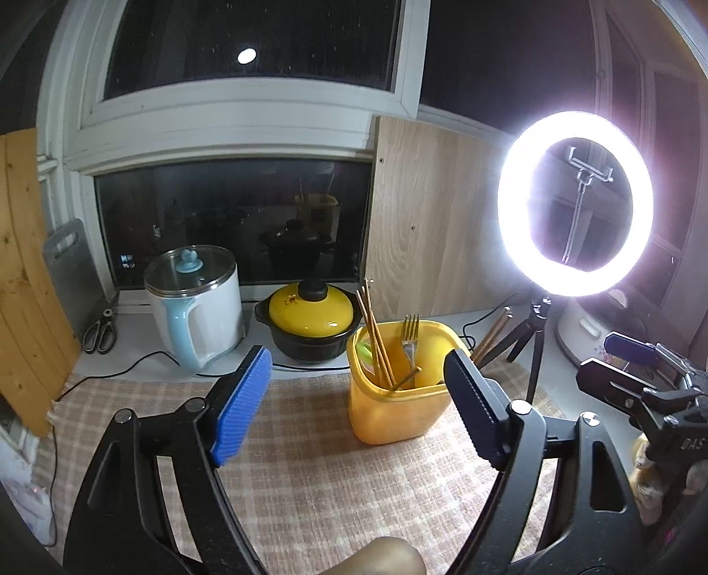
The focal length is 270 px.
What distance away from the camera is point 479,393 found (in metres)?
0.078

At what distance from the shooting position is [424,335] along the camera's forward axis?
36.5 cm

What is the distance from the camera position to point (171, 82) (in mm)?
307

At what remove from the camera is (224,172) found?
1.522ft

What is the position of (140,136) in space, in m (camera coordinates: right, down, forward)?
(-0.380, -0.253, 0.320)

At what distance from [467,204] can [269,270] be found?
18.21 inches

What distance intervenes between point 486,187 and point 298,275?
478mm

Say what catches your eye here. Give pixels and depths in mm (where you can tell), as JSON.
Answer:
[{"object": "checked cloth", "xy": [310, 487], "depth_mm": 260}, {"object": "lit ring light", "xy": [575, 212]}, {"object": "yellow plastic tub", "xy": [398, 412], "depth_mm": 273}, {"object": "yellow-lidded black pot", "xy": [312, 323], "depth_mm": 415}, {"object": "metal fork", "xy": [410, 339], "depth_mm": 362}, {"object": "wooden board", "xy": [425, 230], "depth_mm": 530}]

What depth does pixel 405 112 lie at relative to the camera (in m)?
0.448

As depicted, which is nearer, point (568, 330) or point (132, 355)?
point (132, 355)

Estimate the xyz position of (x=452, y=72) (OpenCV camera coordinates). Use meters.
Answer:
(0.218, -0.466, 0.454)

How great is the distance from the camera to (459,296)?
0.626 meters

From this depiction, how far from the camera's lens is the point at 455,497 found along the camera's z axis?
253 millimetres

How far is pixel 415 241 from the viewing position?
1.750ft

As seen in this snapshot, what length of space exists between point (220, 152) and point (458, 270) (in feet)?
1.806

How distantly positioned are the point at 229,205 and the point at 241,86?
9.62 inches

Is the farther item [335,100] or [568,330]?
[568,330]

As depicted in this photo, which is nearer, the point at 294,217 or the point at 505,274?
the point at 294,217
